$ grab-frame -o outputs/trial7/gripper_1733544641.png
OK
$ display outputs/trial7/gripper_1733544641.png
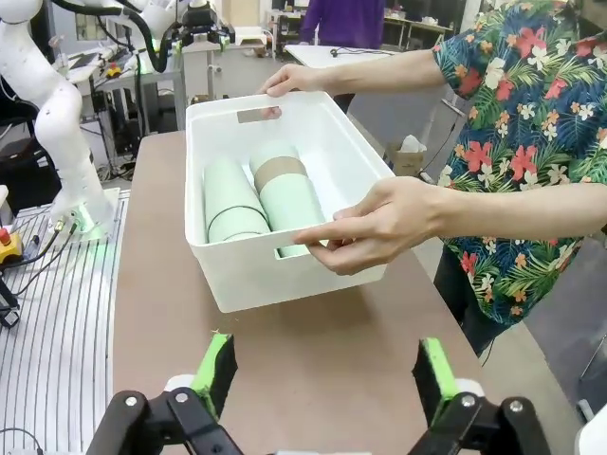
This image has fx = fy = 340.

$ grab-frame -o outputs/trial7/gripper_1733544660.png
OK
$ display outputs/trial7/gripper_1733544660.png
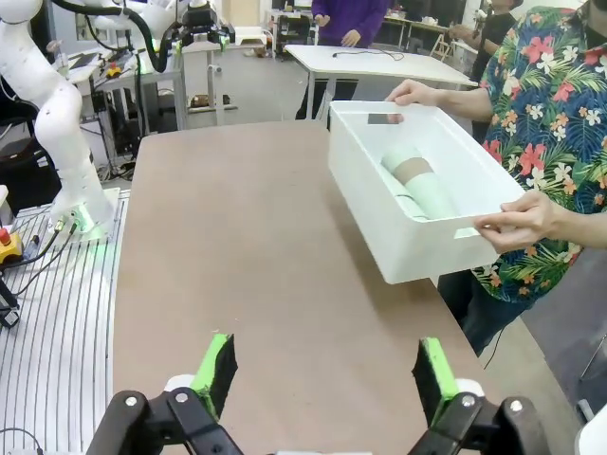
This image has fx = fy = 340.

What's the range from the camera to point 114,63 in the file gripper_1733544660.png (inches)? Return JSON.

{"answer_in": 82.9}

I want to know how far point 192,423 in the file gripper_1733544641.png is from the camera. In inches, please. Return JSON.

{"answer_in": 3.4}

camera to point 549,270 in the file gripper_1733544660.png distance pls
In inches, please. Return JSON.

{"answer_in": 23.9}

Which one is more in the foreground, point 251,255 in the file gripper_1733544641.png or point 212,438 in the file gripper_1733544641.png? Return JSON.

{"answer": "point 212,438 in the file gripper_1733544641.png"}

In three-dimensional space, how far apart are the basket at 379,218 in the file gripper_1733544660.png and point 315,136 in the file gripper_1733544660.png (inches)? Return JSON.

{"answer_in": 24.7}

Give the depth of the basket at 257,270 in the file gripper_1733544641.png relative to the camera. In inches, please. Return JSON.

{"answer_in": 16.0}

